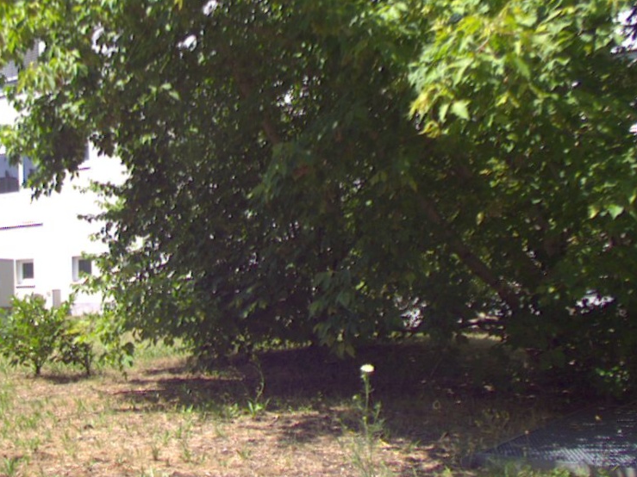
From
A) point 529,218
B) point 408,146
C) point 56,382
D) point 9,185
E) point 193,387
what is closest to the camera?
point 408,146

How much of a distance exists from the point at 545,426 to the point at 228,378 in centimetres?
311

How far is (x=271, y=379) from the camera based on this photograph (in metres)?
7.17

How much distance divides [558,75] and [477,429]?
179 cm

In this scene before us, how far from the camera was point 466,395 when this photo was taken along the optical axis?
6.18 metres

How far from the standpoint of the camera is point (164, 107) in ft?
19.1

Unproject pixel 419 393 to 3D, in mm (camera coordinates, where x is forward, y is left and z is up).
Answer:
(6275, -676, -1064)

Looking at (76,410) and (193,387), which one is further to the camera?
(193,387)

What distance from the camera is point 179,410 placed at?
5.00 meters

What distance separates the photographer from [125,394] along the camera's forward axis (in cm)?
620

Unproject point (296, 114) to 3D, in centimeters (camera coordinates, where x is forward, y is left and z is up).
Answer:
(571, 17, 78)

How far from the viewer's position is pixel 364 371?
25.8ft

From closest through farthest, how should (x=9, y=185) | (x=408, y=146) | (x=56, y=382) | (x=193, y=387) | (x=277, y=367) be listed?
(x=408, y=146)
(x=193, y=387)
(x=56, y=382)
(x=277, y=367)
(x=9, y=185)

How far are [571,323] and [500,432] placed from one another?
1560 millimetres

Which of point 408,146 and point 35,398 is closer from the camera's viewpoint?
point 408,146

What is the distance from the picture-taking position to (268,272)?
6.07 metres

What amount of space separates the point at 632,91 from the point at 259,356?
9.89 ft

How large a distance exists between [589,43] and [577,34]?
608 mm

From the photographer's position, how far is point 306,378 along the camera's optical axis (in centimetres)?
727

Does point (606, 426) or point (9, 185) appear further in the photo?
point (9, 185)

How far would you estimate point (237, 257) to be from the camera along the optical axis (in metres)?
6.67

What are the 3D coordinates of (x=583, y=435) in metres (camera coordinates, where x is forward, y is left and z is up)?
(4.52, -1.25, -0.94)

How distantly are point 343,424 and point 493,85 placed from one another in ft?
6.23
